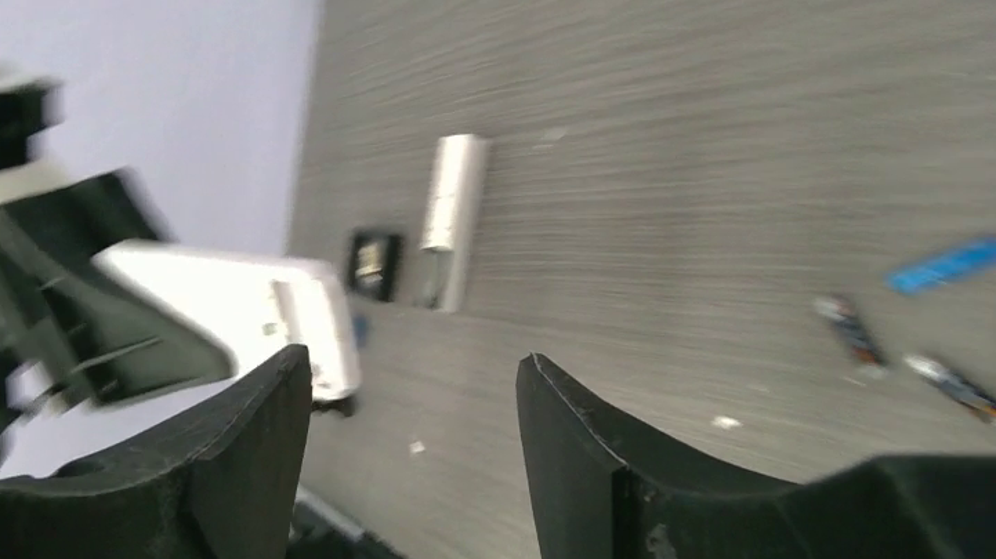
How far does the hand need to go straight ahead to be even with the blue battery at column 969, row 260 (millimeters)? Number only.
98

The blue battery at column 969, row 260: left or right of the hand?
right

